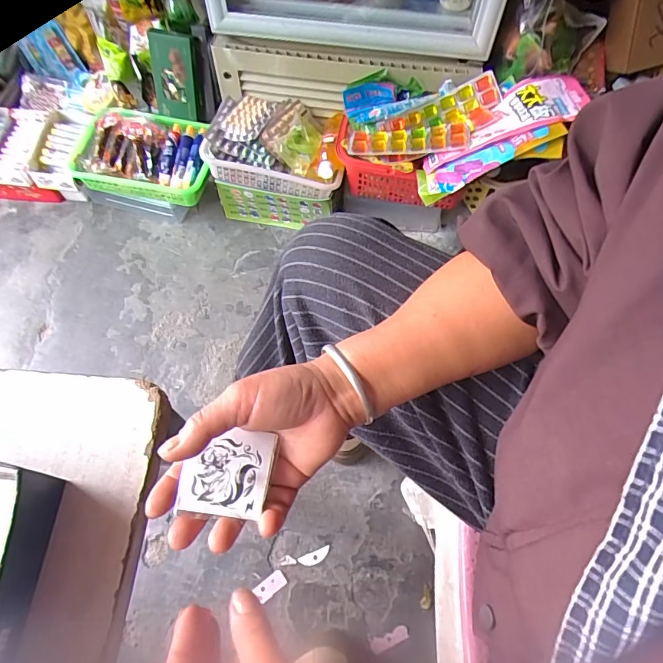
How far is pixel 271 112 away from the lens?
0.89 metres

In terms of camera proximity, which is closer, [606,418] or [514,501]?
[606,418]

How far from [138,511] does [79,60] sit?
1.08m

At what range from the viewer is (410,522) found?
2.393 ft

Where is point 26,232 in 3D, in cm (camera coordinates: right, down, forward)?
(-64.6, -20.9, 95.4)

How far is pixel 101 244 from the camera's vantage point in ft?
3.14

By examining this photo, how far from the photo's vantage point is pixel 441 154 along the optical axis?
0.78 m

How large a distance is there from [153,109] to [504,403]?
0.95 meters

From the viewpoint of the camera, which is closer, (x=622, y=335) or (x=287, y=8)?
(x=622, y=335)

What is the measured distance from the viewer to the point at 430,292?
1.084ft

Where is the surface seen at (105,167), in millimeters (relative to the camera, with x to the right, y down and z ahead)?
(-428, -310, 851)

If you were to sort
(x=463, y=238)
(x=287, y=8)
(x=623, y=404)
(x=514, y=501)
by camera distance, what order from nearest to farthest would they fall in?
(x=623, y=404)
(x=514, y=501)
(x=463, y=238)
(x=287, y=8)

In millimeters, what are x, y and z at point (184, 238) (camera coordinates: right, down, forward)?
(-315, -200, 967)

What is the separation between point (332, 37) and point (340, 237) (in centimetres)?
61.9

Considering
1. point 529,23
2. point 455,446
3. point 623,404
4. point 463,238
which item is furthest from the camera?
point 529,23

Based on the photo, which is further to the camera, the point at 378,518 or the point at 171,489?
the point at 378,518

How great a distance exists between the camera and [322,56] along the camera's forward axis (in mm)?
841

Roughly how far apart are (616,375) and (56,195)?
43.43 inches

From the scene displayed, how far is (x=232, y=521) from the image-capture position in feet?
0.95

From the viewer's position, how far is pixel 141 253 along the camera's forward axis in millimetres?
946

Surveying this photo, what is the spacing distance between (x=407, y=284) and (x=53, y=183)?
2.756ft

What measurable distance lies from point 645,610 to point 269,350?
457mm

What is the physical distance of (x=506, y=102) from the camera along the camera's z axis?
0.79 metres
